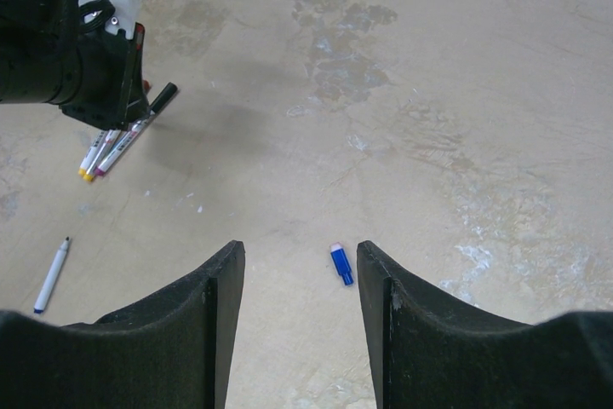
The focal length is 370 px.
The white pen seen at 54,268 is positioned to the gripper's left.
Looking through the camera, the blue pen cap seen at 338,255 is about 13.6 inches away.
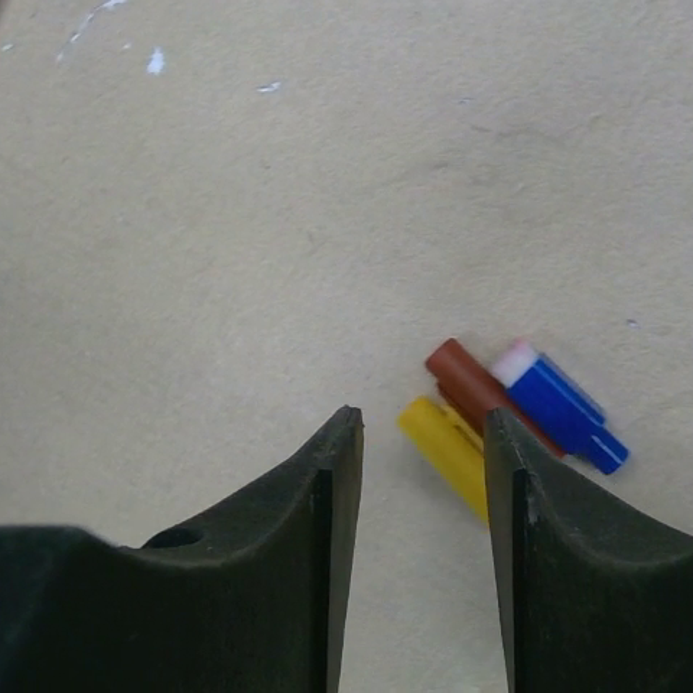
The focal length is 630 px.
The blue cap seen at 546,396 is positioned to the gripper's right.
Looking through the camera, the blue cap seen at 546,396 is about 6.1 inches away.
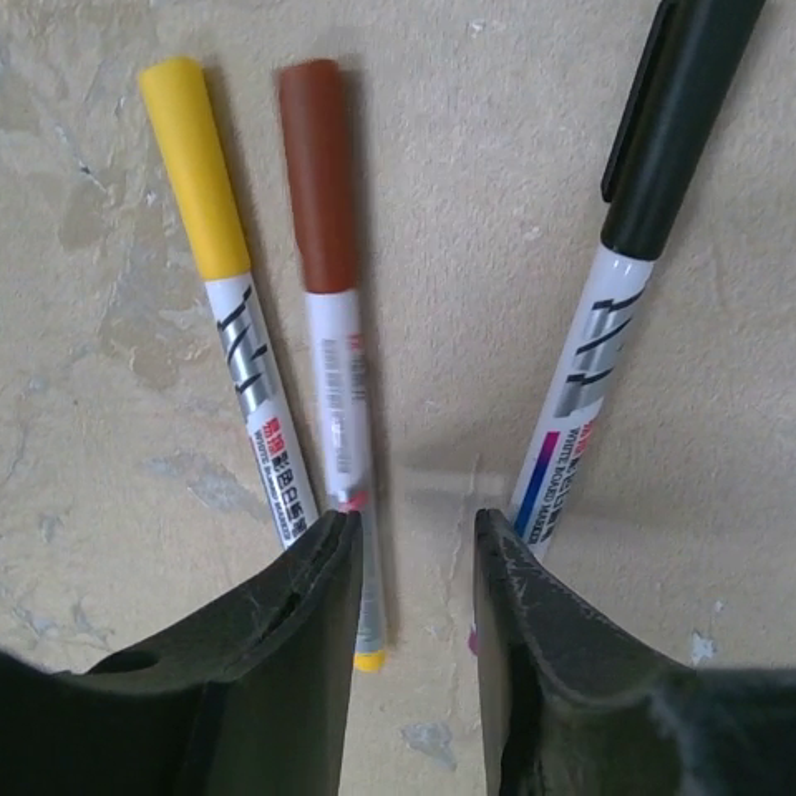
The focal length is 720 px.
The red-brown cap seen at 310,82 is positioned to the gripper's left.
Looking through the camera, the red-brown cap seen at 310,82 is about 5.0 inches away.
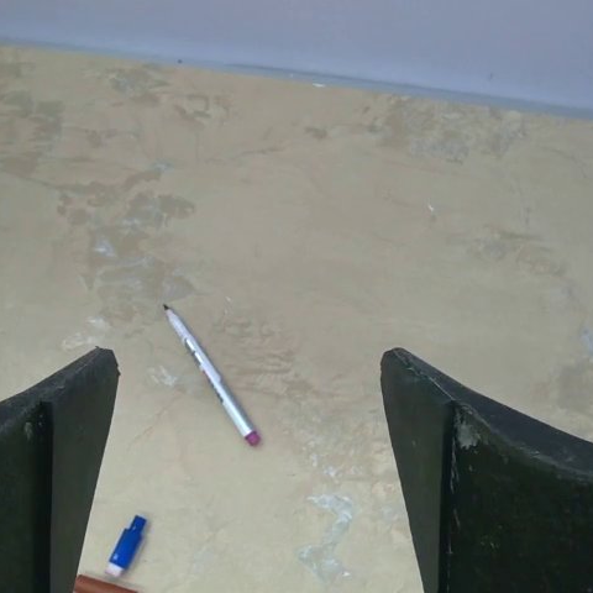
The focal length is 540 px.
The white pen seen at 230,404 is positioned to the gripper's left.
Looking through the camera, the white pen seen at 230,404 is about 15.8 inches away.
